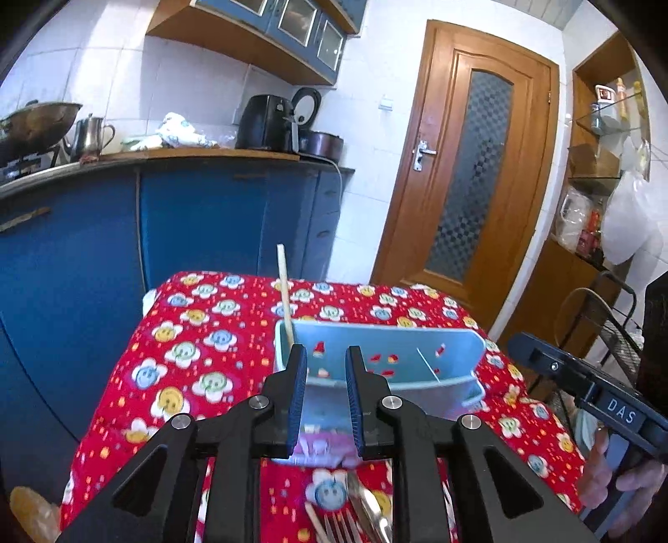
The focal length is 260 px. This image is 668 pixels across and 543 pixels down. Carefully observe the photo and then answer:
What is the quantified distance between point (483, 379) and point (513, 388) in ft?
0.23

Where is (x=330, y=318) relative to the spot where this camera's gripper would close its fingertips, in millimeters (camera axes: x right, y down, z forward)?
(3, 13, 255)

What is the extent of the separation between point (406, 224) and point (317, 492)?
4.625ft

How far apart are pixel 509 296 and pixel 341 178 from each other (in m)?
1.21

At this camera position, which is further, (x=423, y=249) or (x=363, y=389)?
(x=423, y=249)

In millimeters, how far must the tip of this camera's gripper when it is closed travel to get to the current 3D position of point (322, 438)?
75

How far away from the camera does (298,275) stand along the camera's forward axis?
4.334 ft

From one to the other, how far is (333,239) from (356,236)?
5.79 inches

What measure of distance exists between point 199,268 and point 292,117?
80.9 centimetres

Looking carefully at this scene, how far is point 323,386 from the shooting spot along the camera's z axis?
13.7 cm

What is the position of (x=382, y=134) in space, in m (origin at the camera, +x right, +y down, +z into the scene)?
(0.311, -0.867, 1.271)

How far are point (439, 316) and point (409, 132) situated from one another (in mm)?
1193

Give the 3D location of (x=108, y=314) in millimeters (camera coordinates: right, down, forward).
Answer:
(-486, 62, 414)

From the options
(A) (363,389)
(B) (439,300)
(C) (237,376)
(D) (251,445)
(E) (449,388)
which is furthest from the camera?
(B) (439,300)

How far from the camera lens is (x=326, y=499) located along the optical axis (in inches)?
6.01

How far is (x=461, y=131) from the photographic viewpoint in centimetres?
107.3

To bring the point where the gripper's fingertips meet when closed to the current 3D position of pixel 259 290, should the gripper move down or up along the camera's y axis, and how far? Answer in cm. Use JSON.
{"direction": "up", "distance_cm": 2.7}

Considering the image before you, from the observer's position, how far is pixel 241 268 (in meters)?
0.85

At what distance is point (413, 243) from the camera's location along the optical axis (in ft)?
4.63

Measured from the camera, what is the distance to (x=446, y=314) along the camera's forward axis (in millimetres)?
467

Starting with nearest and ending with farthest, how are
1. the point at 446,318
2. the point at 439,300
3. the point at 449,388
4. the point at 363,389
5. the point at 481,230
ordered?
the point at 363,389 < the point at 449,388 < the point at 446,318 < the point at 439,300 < the point at 481,230

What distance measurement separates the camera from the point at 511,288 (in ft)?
4.15

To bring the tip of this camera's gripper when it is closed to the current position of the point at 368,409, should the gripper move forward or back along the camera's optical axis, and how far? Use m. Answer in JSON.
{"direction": "back", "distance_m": 0.054}

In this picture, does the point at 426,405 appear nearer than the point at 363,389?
No

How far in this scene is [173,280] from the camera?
388mm

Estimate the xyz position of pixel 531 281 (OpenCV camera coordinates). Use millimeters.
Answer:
(1108, -26, 1089)

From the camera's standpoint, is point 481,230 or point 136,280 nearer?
point 136,280
